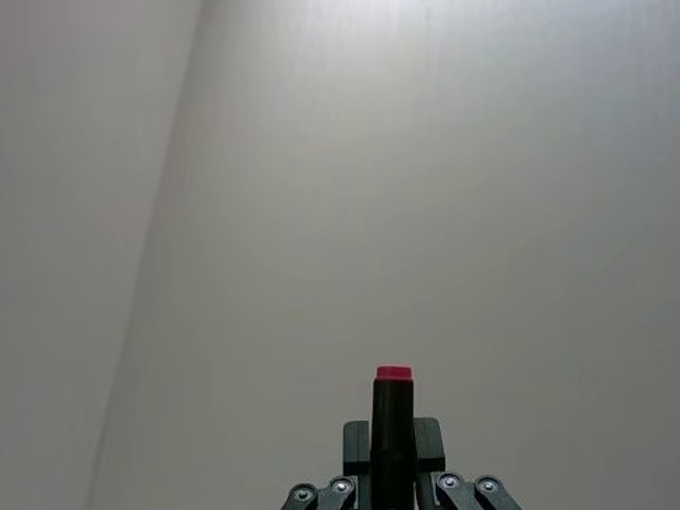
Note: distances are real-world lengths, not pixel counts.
Euclidean distance pixel (314, 302) to pixel (538, 303) = 25.3 cm
pixel (151, 403) depth value = 75.4 cm
distance between pixel (450, 31) and pixel (260, 375) = 42.2 cm
